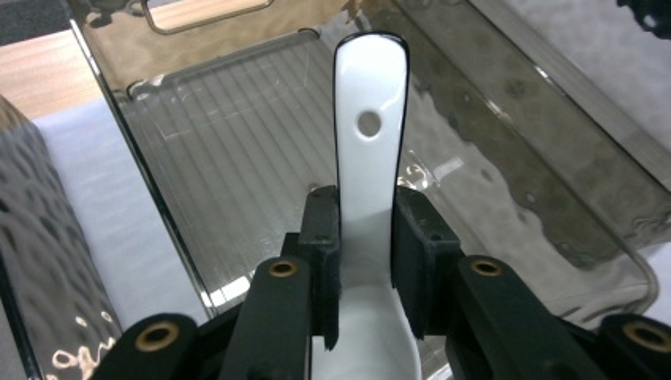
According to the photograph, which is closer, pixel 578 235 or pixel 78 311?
pixel 78 311

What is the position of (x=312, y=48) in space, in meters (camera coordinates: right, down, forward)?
(-0.018, -0.111, 0.268)

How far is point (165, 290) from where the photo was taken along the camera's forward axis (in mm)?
179

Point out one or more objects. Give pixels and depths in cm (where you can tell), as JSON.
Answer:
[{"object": "ribbed bin floor", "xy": [238, 159], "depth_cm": 21.6}, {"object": "white ceramic spoon", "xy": [367, 159]}]

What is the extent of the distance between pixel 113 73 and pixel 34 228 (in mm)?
117

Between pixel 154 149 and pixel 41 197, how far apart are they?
0.207 ft

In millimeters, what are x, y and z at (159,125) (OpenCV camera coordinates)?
(-113, -41, 219)

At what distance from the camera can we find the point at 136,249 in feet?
0.610

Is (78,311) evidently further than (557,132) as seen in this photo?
No

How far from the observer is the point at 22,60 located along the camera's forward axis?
0.243 metres

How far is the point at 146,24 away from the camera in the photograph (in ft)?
0.681

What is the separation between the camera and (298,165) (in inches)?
8.69

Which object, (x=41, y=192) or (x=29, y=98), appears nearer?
(x=41, y=192)

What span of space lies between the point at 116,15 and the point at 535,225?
0.944ft

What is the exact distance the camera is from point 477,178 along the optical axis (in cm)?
23.7

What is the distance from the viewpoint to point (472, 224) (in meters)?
0.220

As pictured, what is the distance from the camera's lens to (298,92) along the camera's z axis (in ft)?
0.811

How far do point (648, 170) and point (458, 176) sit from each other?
0.157 metres
